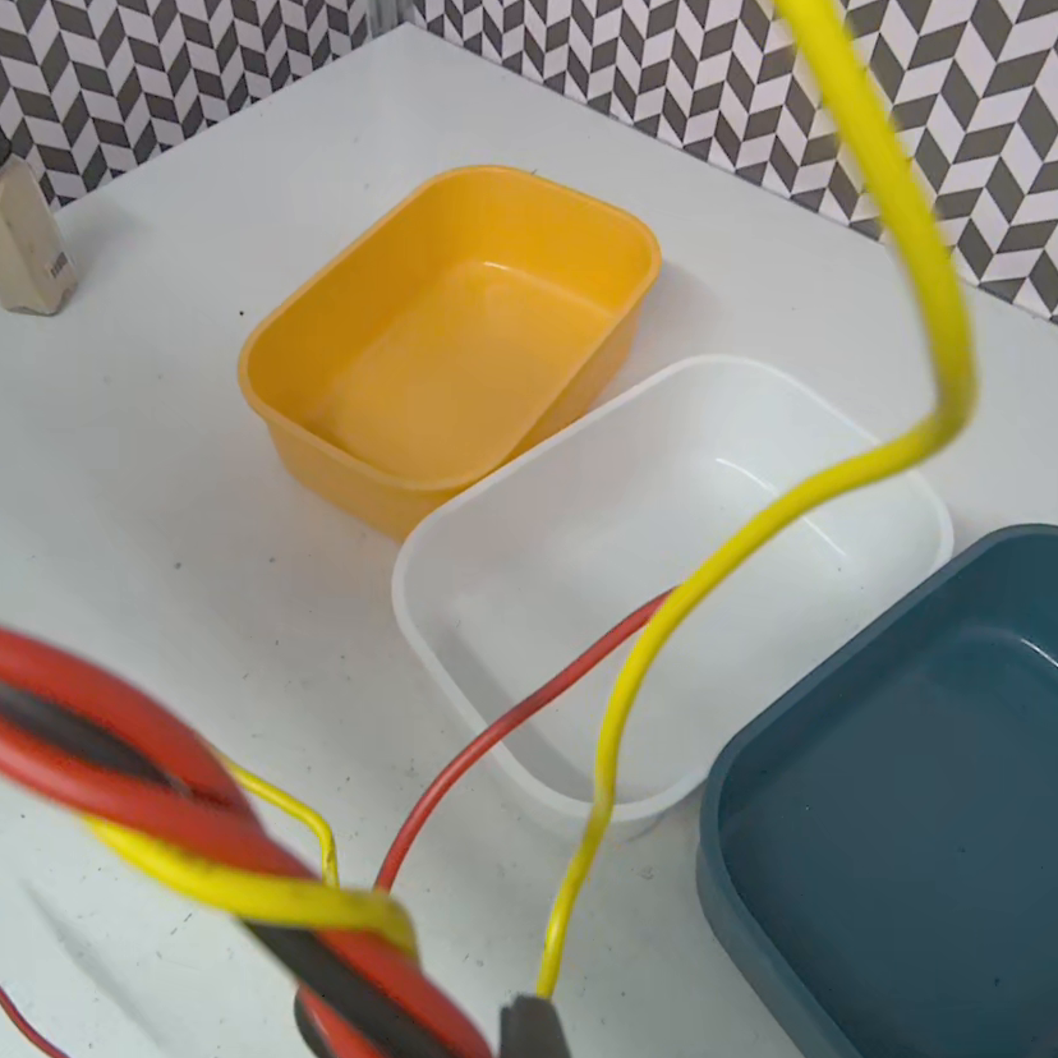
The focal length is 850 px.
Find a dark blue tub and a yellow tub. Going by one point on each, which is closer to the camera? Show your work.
Dark blue tub: at (1040, 831), depth ≈ 37.0 cm
Yellow tub: at (452, 340), depth ≈ 60.6 cm
Compare the depths: 37.0 < 60.6
Closer to the camera: dark blue tub
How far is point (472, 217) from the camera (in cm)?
61.0
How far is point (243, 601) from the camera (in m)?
0.486
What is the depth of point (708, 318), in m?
0.582
